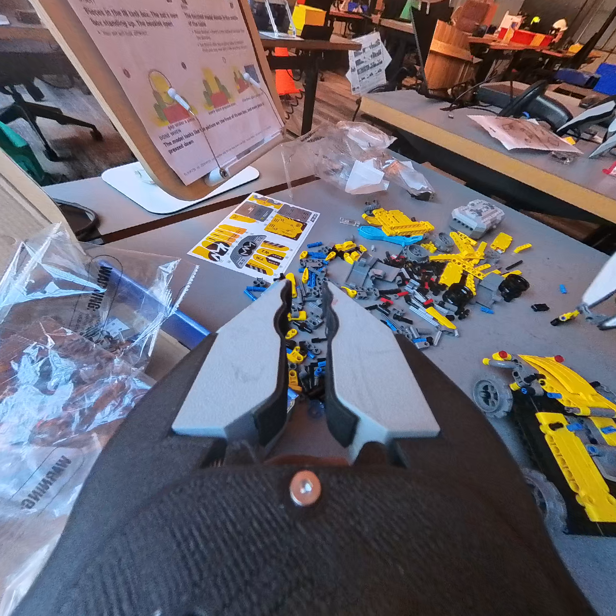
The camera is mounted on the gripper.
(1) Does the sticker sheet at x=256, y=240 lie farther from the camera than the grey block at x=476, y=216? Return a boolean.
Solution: false
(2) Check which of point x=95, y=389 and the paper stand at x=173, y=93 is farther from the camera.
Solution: paper stand at x=173, y=93
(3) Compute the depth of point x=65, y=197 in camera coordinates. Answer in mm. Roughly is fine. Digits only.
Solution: 380
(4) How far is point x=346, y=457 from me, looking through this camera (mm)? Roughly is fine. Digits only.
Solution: 217
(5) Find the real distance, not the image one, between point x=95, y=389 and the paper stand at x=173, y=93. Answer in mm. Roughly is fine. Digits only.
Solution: 314
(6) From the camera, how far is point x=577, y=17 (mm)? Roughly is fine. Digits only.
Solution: 4252
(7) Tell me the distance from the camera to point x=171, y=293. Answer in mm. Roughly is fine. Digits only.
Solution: 213
